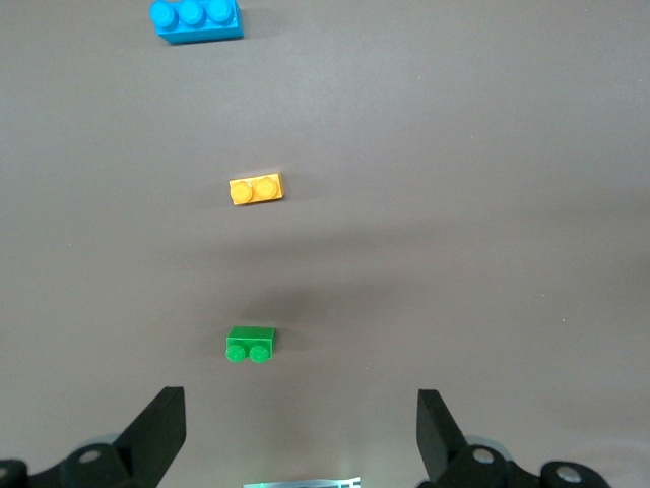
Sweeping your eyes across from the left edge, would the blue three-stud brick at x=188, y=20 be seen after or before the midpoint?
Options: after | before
before
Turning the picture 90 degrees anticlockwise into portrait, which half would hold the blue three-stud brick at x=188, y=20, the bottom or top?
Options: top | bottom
bottom
